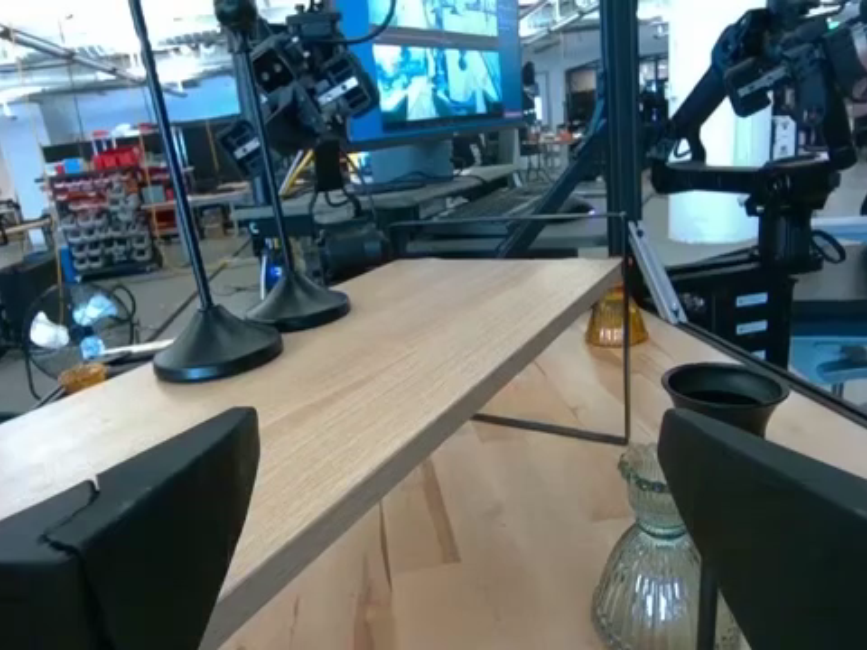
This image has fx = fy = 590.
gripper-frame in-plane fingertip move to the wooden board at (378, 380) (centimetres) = left: 2, down: 5
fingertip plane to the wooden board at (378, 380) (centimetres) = 14
